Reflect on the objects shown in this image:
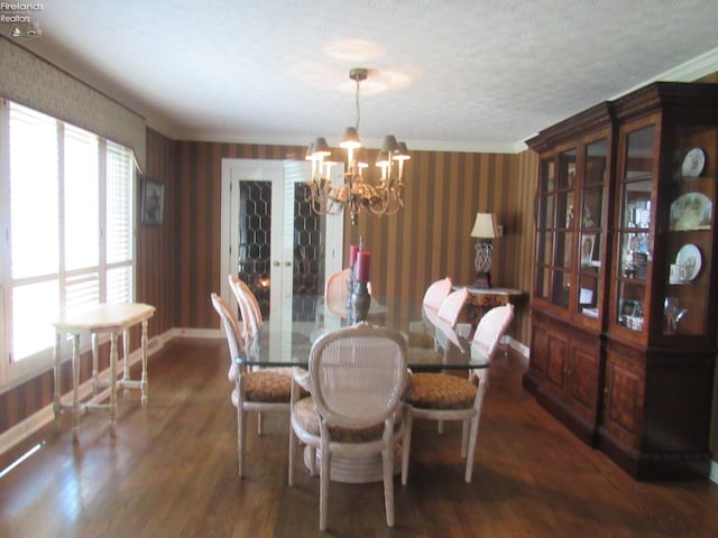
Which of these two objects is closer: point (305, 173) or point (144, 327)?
point (144, 327)

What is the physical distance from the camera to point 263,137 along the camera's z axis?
5695mm

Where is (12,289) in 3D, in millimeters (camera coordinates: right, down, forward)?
(-2034, 122, 2881)

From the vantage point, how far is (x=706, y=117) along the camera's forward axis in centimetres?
267

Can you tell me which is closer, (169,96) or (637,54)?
(637,54)

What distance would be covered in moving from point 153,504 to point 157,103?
343 cm

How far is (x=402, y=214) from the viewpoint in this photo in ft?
19.3

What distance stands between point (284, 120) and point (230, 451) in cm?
324

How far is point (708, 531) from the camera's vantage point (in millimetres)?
2285

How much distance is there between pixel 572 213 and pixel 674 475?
69.4 inches

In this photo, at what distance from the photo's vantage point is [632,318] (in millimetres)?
2914

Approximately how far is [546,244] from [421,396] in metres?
1.97

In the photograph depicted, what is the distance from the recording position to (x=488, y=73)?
129 inches

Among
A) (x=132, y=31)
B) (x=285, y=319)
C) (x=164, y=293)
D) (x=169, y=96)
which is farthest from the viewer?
(x=164, y=293)

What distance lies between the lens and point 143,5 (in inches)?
92.5

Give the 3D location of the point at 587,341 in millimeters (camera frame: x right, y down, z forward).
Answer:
(1513, 479, 3248)

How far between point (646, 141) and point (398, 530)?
2504 millimetres

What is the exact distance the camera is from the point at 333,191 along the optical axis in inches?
136

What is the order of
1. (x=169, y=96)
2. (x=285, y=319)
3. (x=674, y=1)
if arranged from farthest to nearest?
(x=169, y=96), (x=285, y=319), (x=674, y=1)

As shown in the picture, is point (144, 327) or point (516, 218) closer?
point (144, 327)

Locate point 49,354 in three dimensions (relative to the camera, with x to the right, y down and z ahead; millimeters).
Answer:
(-2057, 571, 3264)

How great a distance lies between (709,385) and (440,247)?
343 centimetres

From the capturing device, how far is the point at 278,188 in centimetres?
584
